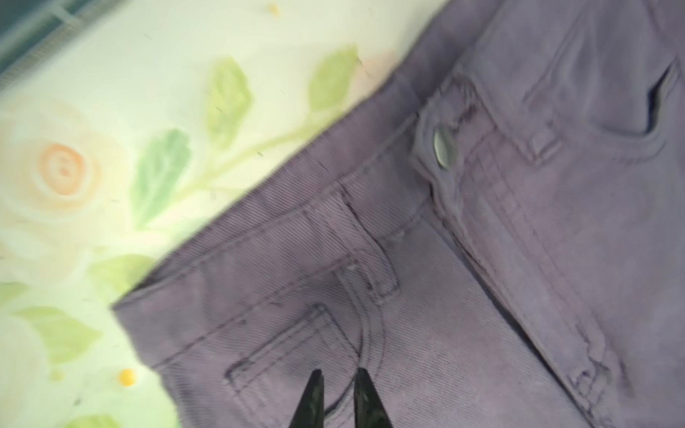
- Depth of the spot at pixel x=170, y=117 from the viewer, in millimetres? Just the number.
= 122
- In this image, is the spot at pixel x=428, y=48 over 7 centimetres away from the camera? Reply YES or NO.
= YES
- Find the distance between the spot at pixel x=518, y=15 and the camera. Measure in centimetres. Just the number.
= 12.2
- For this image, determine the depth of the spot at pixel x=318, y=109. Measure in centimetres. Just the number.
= 13.0
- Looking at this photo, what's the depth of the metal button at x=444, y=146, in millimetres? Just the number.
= 109
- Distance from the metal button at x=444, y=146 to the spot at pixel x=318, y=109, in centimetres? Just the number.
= 6.5
